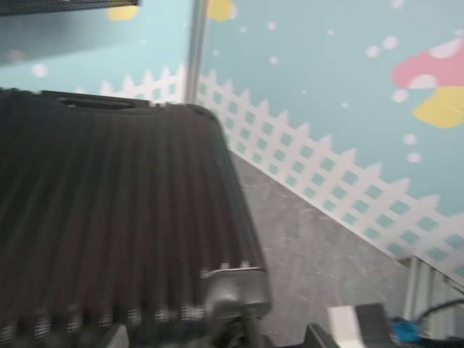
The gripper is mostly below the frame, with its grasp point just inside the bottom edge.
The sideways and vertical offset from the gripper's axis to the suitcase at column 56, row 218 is 0.150 m to the left and 0.030 m down.
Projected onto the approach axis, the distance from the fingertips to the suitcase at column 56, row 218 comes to 0.140 m.
